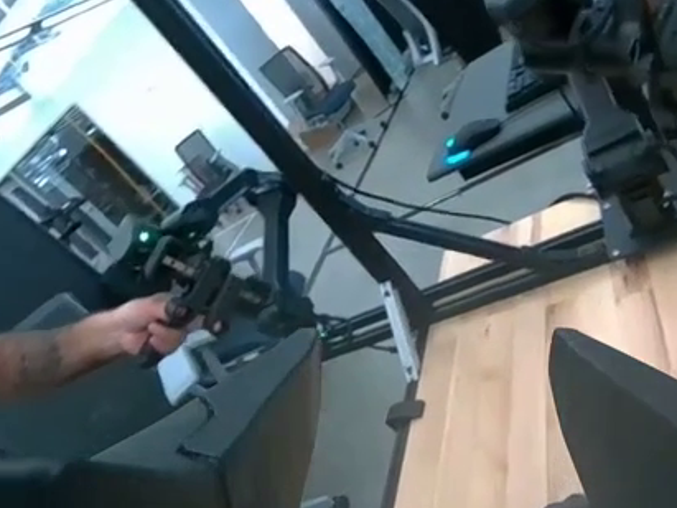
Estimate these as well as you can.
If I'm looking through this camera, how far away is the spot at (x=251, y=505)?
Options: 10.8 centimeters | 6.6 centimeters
6.6 centimeters
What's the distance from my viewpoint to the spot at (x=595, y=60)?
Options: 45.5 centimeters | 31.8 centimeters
45.5 centimeters
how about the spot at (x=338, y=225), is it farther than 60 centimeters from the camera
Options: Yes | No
Yes
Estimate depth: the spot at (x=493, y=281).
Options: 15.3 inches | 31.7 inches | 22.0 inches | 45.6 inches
31.7 inches
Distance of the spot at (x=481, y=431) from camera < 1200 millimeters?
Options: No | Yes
Yes
